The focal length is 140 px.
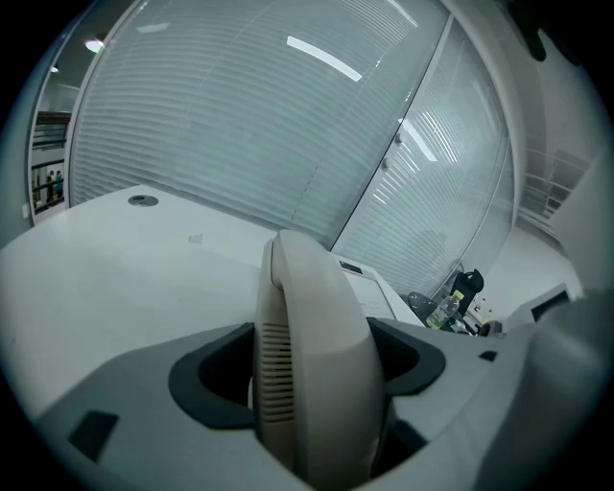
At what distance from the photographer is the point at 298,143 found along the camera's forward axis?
1.084ft

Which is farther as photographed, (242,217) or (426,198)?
(426,198)

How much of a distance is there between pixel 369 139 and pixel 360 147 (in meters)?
0.042

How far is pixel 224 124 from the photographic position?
0.867 ft

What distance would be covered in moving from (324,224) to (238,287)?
0.334m

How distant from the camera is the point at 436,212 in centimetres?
52.8

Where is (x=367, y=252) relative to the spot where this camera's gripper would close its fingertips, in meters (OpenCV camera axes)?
(0.229, -0.024, 0.434)

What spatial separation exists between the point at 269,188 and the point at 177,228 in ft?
0.792

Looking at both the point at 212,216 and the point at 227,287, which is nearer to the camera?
the point at 227,287

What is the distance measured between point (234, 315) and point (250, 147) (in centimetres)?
37.1

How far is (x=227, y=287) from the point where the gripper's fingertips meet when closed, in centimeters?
13.6

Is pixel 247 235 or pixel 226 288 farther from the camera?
pixel 247 235

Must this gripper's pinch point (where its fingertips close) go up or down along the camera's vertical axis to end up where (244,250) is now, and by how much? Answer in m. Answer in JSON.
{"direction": "up", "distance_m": 0.043}

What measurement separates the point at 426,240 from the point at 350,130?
0.610m

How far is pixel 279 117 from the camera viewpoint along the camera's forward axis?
0.288 metres

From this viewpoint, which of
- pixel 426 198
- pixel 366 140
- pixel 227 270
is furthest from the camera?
pixel 426 198

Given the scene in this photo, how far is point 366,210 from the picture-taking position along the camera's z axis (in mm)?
452

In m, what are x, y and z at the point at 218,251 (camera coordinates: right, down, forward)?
(-0.152, 0.011, 0.224)

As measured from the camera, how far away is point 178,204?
26.2cm

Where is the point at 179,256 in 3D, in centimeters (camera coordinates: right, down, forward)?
(-18.6, 1.7, 17.1)

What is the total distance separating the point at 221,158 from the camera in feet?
0.998

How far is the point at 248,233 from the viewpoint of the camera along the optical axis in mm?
324

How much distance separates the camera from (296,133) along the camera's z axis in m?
0.317

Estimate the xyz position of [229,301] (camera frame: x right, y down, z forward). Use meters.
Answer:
(-0.098, 0.072, 0.164)

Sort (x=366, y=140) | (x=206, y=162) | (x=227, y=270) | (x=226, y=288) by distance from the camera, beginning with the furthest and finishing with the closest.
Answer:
(x=366, y=140) > (x=206, y=162) > (x=227, y=270) > (x=226, y=288)

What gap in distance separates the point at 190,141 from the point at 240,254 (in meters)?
0.327

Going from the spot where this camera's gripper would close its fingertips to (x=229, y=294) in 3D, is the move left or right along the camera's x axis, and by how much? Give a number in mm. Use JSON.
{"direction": "left", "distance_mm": 110}
